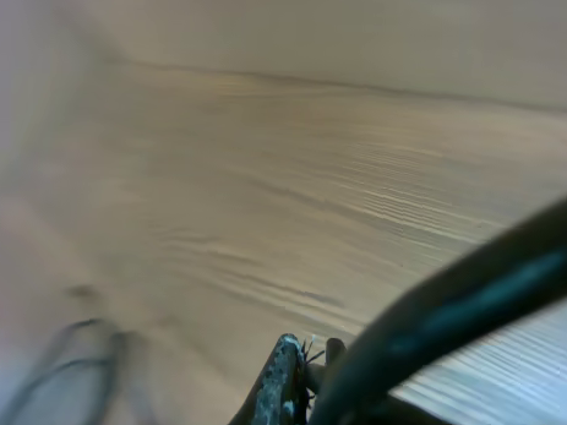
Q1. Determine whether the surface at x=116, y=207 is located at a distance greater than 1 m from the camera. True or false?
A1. False.

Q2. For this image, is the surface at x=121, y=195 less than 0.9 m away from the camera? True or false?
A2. True.

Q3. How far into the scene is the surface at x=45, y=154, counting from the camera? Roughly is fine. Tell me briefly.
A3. Its depth is about 0.90 m.

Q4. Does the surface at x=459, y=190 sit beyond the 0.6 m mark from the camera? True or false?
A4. False.

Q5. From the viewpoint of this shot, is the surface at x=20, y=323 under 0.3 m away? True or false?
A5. False.

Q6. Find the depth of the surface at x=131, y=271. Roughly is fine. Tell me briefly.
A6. 0.56 m.

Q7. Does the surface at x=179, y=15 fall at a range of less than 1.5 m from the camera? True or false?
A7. True.

